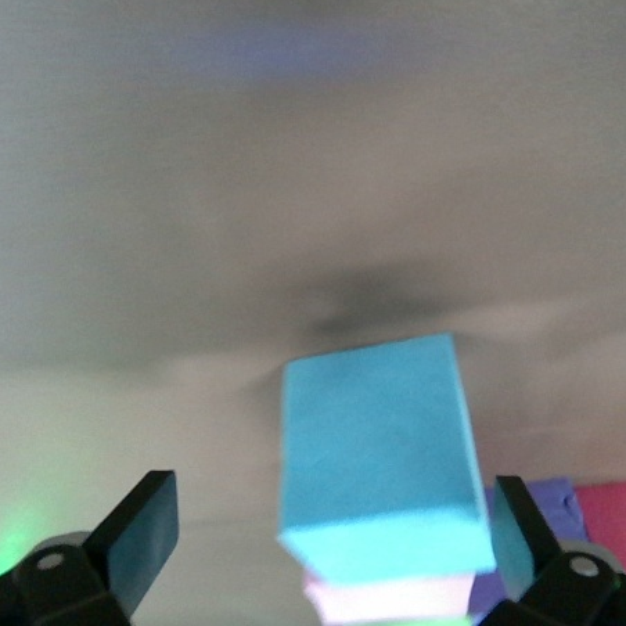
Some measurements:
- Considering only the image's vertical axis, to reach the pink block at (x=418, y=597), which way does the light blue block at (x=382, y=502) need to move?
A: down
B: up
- A: down
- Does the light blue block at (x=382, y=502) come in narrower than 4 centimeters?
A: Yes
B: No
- B: No
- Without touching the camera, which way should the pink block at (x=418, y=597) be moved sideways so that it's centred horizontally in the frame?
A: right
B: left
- B: left
